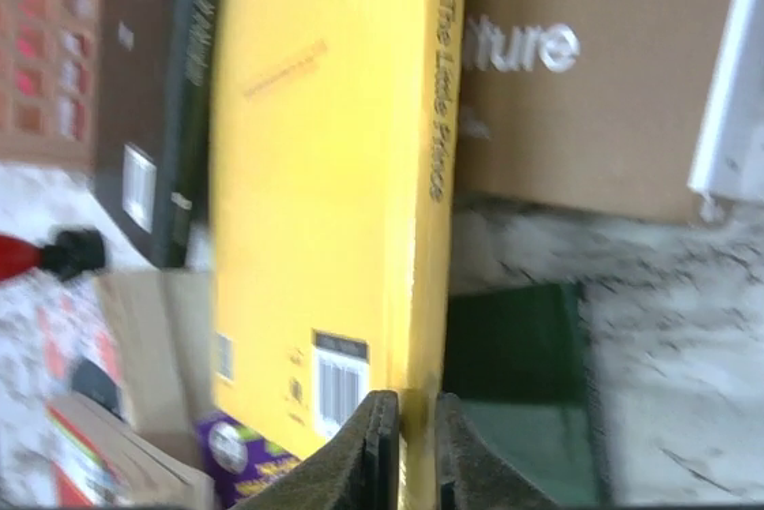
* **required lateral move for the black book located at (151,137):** left
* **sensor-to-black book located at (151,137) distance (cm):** 26.7
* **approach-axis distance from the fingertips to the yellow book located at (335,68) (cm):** 9.0
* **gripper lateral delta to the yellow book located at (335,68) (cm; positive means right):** -2.5
